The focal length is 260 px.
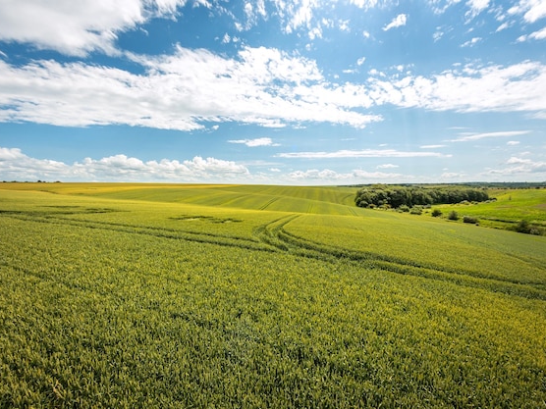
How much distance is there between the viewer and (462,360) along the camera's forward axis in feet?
26.9

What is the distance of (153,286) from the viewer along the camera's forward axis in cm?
1213

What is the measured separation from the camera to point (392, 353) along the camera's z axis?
8327mm

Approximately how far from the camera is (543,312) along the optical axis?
12.8 meters

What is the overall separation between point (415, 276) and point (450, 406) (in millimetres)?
11467

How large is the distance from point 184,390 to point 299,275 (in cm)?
974

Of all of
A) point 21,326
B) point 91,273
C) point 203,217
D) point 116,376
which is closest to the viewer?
point 116,376

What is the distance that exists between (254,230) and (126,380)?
22054 millimetres

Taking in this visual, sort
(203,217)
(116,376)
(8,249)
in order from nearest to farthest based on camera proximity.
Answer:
1. (116,376)
2. (8,249)
3. (203,217)

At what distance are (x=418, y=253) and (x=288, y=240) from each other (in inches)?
438

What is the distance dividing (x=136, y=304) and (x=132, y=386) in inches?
174

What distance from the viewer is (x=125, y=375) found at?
22.0 feet

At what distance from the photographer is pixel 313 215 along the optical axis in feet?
160

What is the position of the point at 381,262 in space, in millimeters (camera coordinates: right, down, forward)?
(7934, 4273, 18897)

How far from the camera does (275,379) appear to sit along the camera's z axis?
6.97 m

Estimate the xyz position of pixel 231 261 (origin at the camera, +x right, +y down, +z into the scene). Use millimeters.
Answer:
(-2713, 3764, 17083)

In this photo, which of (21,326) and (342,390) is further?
(21,326)

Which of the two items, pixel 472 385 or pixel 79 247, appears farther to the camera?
pixel 79 247

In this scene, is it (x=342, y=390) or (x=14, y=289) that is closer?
(x=342, y=390)

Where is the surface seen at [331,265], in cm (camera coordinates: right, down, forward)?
(402, 421, 1779)

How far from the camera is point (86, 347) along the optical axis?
7675 millimetres

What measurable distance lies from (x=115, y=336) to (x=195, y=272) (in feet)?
21.2

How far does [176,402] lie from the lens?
5958mm
